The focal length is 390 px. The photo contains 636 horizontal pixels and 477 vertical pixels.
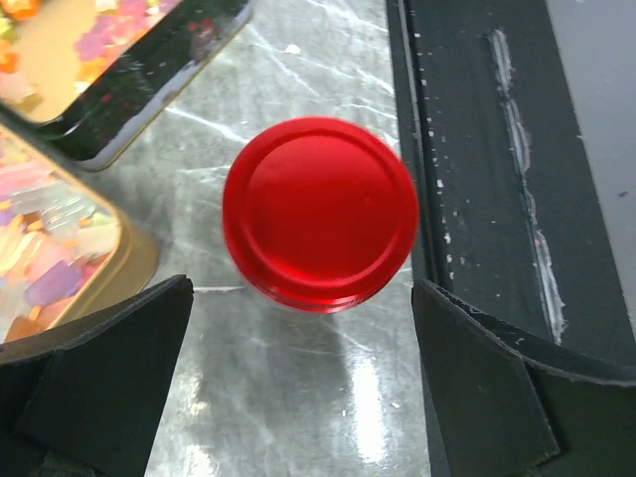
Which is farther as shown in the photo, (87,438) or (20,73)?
(20,73)

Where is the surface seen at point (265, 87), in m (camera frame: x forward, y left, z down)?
(0.269, 0.035, -0.106)

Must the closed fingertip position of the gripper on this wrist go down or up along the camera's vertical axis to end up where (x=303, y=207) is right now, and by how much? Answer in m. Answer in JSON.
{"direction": "up", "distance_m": 0.029}

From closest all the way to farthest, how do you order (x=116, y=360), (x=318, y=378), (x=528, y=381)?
(x=528, y=381)
(x=116, y=360)
(x=318, y=378)

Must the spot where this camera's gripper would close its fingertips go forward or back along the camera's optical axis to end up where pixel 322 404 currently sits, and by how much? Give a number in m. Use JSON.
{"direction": "forward", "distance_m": 0.074}

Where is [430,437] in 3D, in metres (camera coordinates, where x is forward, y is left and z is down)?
(0.226, -0.067, 0.115)

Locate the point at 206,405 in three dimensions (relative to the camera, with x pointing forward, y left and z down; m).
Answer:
(0.216, 0.062, 0.092)

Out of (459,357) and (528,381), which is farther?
(459,357)

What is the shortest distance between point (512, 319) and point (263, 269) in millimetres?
193

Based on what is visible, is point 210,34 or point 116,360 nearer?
point 116,360

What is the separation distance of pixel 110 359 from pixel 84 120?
0.163 meters

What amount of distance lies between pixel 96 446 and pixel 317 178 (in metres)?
0.094

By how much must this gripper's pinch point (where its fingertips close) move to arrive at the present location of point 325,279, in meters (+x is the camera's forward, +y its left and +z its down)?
(-0.027, -0.009, -0.006)

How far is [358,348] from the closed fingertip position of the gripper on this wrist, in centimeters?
10.1

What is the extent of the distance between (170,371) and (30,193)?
164 mm

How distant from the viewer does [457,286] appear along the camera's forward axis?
0.249 m

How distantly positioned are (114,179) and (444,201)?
0.702 ft

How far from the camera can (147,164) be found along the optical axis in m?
0.246

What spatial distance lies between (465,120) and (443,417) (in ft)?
0.748

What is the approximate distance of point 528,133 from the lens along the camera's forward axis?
10.96 inches

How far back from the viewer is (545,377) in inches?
2.45

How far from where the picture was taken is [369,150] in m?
0.133

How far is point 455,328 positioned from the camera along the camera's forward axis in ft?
0.336

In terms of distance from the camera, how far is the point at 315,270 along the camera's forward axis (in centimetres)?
12.2

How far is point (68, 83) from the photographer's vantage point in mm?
247

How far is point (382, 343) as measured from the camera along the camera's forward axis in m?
0.236

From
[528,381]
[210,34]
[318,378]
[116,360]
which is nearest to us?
[528,381]
